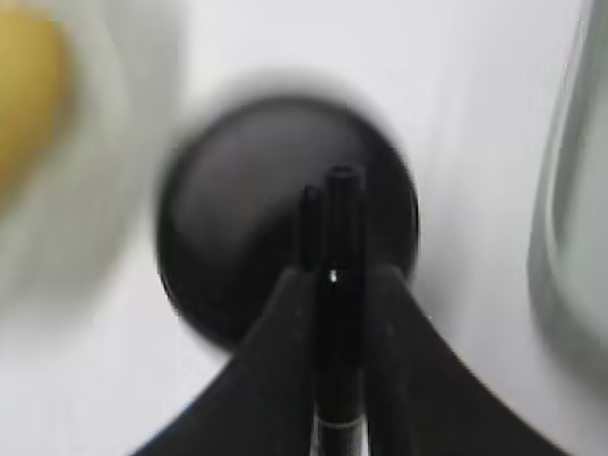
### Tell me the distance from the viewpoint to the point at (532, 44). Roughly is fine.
11 in

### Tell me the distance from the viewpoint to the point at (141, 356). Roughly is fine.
11 in

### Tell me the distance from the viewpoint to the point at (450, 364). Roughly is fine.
3 in

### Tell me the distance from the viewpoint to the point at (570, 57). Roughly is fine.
11 in

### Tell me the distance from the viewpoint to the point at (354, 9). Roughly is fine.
12 in

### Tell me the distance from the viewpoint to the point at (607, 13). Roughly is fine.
11 in

